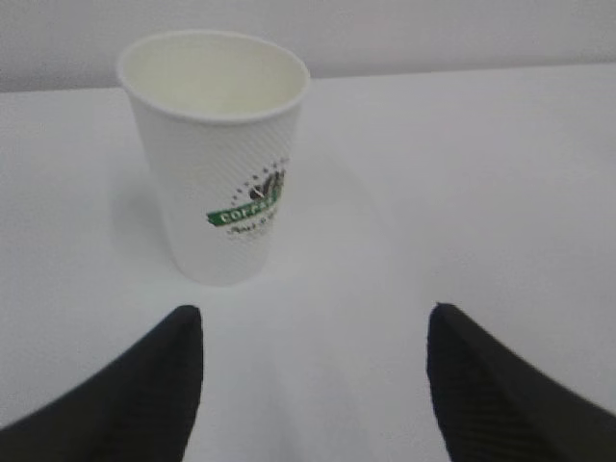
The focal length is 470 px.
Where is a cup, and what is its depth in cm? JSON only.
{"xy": [222, 164], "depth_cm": 20.1}
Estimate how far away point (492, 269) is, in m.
0.304
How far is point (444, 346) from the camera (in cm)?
10.6
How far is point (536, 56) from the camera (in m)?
0.594
